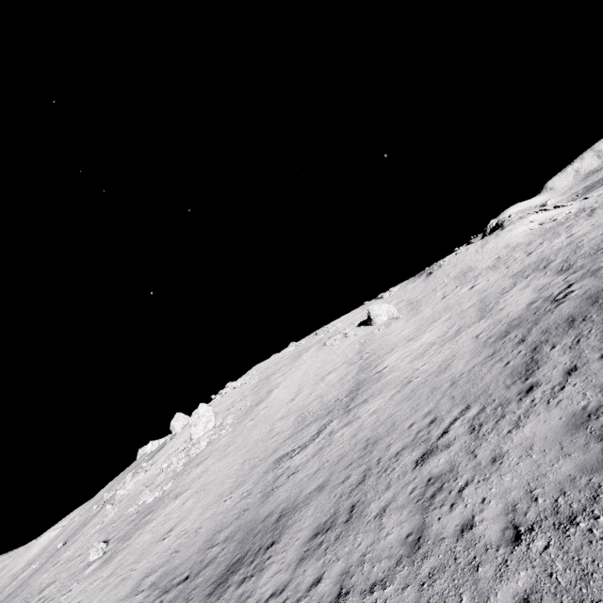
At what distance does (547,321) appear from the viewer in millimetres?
12961

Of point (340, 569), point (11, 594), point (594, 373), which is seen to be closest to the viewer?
point (340, 569)

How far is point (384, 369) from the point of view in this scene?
70.2 feet

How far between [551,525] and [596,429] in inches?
102

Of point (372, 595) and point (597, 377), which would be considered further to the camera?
point (597, 377)

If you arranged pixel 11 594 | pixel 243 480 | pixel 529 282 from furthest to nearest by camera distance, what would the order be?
pixel 11 594 > pixel 529 282 > pixel 243 480

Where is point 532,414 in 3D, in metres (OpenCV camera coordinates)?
(6.31, 3.07, 8.23)

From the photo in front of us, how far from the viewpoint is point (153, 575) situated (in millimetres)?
14312

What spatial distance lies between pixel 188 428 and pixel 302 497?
32339 mm

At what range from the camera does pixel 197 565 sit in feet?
41.5

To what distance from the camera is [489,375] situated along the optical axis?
11844 mm

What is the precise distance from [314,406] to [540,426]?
665 inches

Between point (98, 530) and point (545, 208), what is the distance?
6221cm

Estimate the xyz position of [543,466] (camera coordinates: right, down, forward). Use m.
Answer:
(5.19, 3.55, 6.47)

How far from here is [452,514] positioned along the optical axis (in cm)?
684

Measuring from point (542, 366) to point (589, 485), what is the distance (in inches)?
217

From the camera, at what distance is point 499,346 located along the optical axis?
13695 mm

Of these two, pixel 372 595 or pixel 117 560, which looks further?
pixel 117 560

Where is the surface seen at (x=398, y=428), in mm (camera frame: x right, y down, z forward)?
(4054, 5320, 12656)

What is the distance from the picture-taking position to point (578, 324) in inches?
439

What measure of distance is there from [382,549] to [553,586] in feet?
12.3

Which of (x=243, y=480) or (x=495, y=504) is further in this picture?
(x=243, y=480)

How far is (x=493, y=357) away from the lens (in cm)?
1307
